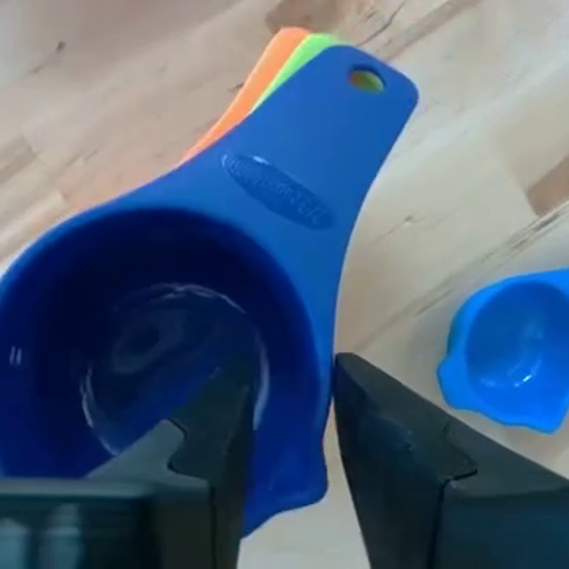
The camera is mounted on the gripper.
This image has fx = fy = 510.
How far does the arm still need to advance before the fingertips are even with the dark blue cup?
A) 2.9 cm
B) 5.3 cm
C) 9.9 cm
=> A
The dark blue cup — how much sideways and how much up or down to line up?
A) 3.0 cm right and 1.2 cm up
B) 3.0 cm left and 1.2 cm up
=> B
